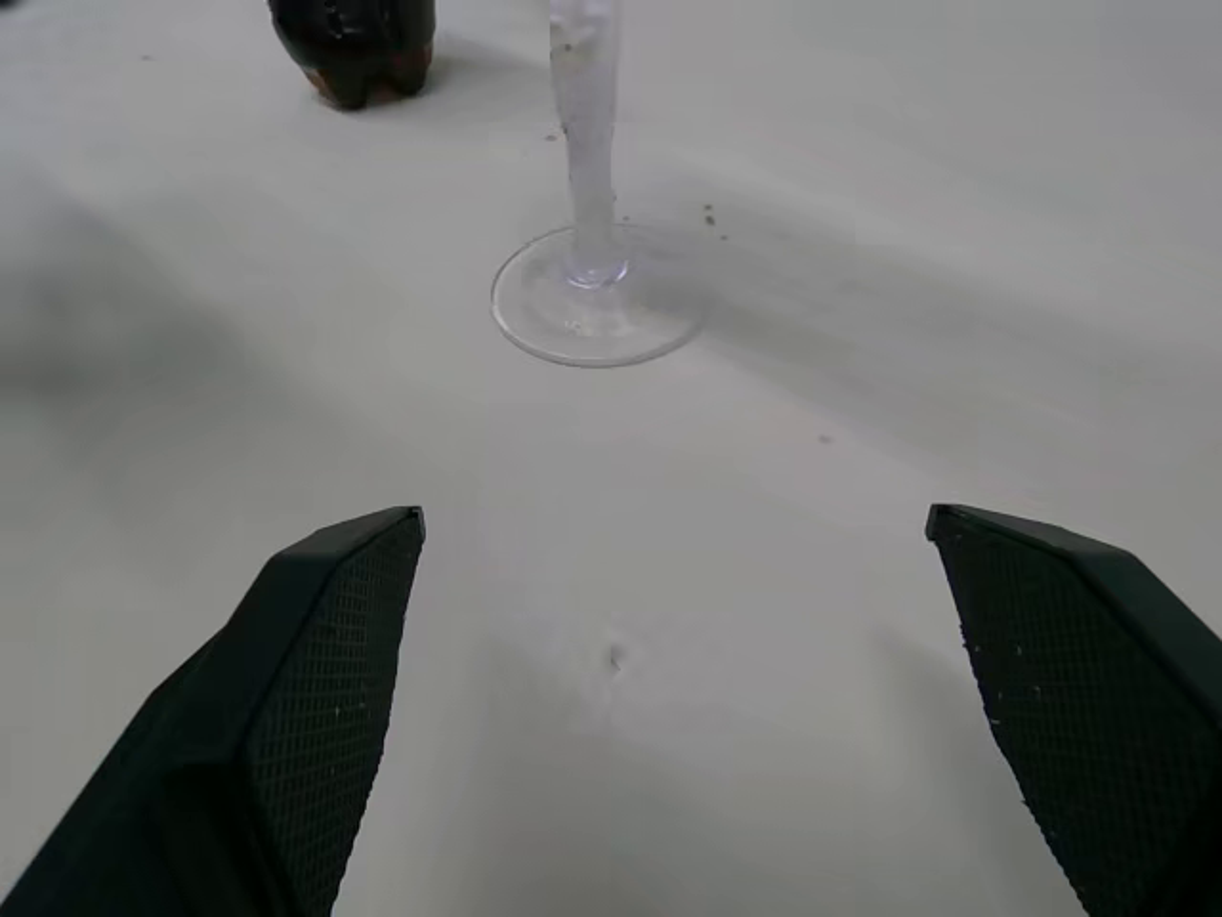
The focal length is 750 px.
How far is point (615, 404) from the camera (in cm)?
20.0
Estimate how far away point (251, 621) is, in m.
0.067
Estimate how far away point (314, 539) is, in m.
0.084
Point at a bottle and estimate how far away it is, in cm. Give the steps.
Location: (354, 46)
Edge pixels: (291, 54), (430, 54)
Apparent size = 430 - 291 = 139 px
Actual size ≈ 5.6 cm
Depth = focal length · actual size / apparent size = 750 · 5.6 / 139 = 30.2 cm
